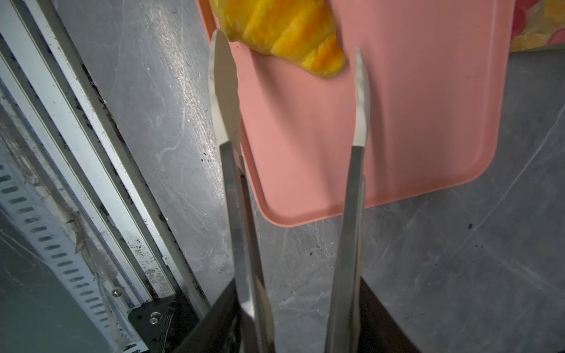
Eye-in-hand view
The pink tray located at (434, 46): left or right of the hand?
right
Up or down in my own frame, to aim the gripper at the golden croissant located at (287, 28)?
up
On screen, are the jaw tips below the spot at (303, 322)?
no
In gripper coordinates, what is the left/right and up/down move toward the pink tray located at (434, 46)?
right: 0.136 metres and up: 0.102 metres
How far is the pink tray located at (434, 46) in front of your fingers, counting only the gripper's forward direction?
0.158 metres
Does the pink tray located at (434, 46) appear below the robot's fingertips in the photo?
no
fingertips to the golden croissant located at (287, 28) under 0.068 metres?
no
